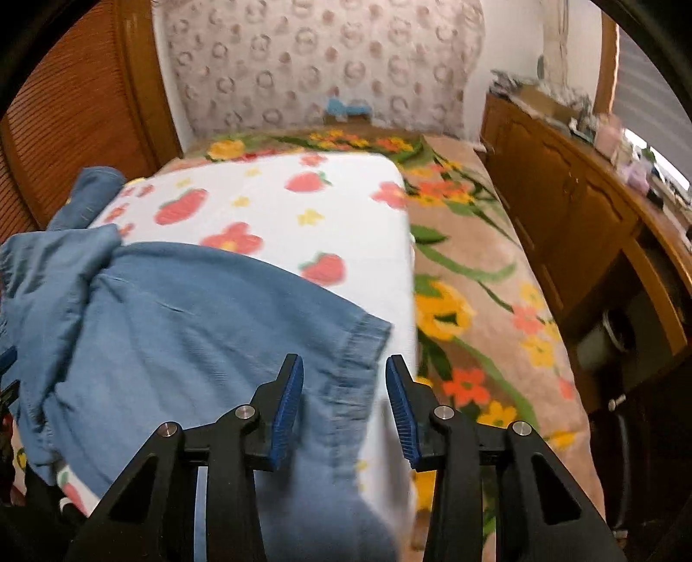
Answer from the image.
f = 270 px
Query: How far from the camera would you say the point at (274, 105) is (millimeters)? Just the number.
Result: 2020
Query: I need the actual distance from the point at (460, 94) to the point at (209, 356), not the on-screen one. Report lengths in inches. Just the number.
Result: 93
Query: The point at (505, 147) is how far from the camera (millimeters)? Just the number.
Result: 1423
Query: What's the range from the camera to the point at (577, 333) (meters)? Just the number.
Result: 0.92
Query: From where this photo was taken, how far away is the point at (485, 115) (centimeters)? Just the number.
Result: 167
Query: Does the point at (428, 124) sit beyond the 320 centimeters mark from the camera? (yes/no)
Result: no
